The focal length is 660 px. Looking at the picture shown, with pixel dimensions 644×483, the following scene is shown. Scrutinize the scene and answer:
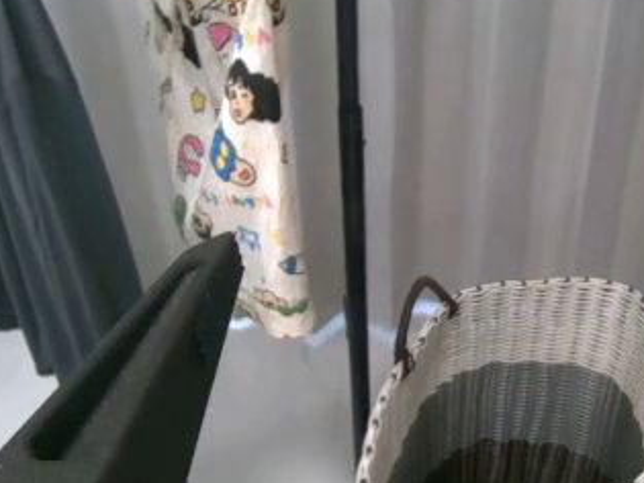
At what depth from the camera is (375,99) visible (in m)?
1.308

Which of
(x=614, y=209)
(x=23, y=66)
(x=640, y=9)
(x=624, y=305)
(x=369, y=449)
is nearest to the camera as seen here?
(x=23, y=66)

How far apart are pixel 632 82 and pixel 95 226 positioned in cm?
113.7

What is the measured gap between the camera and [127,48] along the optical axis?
1.296m

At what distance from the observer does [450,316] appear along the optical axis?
94.8 centimetres

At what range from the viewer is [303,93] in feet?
4.211

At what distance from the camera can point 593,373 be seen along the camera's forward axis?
944 mm

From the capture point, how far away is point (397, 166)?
1.379 m

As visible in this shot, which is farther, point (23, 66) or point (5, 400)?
point (5, 400)

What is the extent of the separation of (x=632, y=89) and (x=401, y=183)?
1.718 feet

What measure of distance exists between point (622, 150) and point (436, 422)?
78.9 centimetres

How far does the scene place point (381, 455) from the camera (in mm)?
745

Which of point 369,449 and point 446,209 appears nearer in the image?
point 369,449

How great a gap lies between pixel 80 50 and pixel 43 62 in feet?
2.741

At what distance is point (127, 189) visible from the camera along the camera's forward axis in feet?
4.728

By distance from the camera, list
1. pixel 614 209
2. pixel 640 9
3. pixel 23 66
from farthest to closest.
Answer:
pixel 614 209 → pixel 640 9 → pixel 23 66

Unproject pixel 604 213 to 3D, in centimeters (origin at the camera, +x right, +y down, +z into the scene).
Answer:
(65.4, -6.6, 144.1)

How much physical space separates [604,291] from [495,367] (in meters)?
0.203

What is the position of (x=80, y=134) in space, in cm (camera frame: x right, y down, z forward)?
(-18.3, -8.3, 55.7)

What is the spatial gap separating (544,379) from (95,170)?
28.16 inches

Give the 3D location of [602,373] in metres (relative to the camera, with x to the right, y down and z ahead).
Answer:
(0.424, 0.200, 0.933)

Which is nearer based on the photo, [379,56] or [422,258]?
[379,56]

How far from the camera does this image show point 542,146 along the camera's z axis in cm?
135.8
